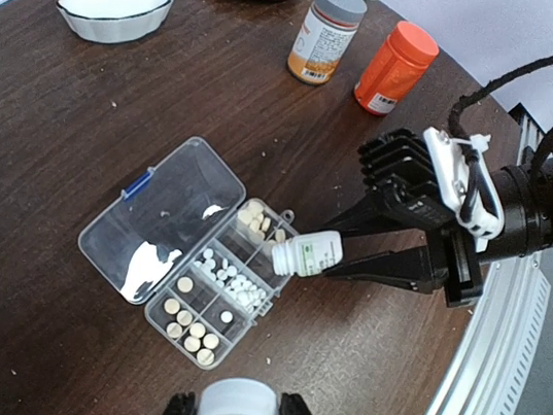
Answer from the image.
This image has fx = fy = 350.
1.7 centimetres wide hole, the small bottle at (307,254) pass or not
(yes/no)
no
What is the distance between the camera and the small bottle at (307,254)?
9.0 inches
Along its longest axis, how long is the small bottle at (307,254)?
1.9 inches
